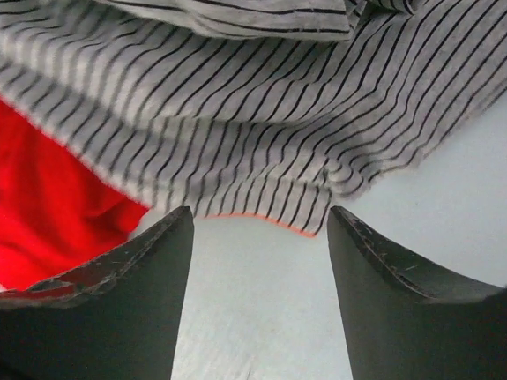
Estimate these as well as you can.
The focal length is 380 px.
[request] With a forward move of 7 cm, do the fingertips end up beyond where they'd be level with the striped cloth @ 243,81?
[reply] Yes
[request] Looking at the image, are the gripper's fingertips to the left or to the right of the red cloth @ 39,217?
[reply] Right
[request] Someone wants to drag the red cloth @ 39,217 to the striped cloth @ 243,81. Do they drag it right or left in the picture?
[reply] Right
[request] The red cloth @ 39,217 stays where it is. Does the striped cloth @ 243,81 need to move up or down in the image to get there?
[reply] Down
